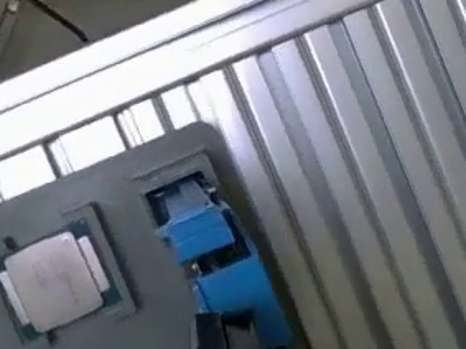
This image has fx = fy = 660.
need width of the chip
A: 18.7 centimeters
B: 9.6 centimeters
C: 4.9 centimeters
C

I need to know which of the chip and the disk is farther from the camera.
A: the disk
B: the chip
B

